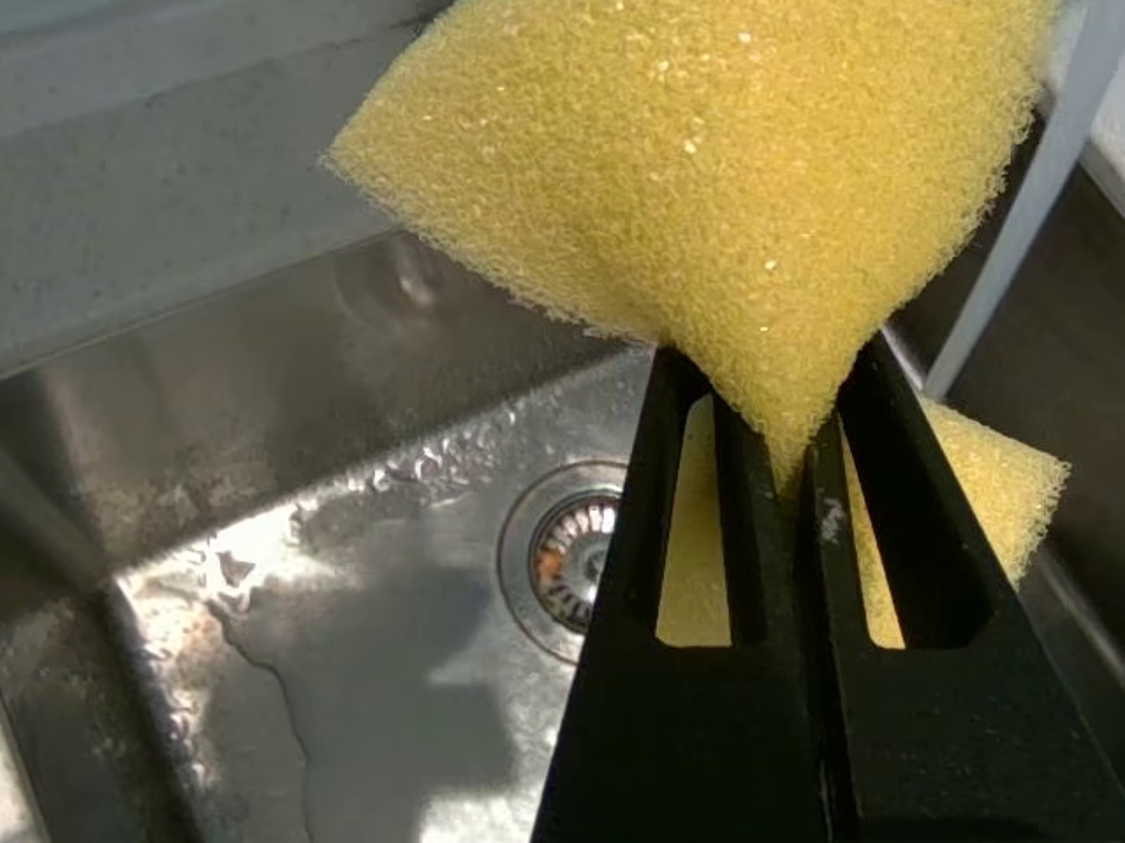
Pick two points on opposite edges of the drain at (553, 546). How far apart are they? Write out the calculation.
True span: about 9.2 cm
Opposite edges: (530, 637), (575, 464)
Span in the image = sqrt((575 - 530)^2 + (637 - 464)^2) = 179 px
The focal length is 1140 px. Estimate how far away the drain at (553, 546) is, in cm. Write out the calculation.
Distance from the camera = focal length * true span / span in the image = 1140 * 9.2 / 179 = 58.6 cm
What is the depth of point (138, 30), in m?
0.425
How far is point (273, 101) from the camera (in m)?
0.451
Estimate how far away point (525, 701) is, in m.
0.530
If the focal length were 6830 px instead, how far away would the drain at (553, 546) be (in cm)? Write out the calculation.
Distance from the camera = focal length * true span / span in the image = 6830 * 9.2 / 179 = 351.0 cm
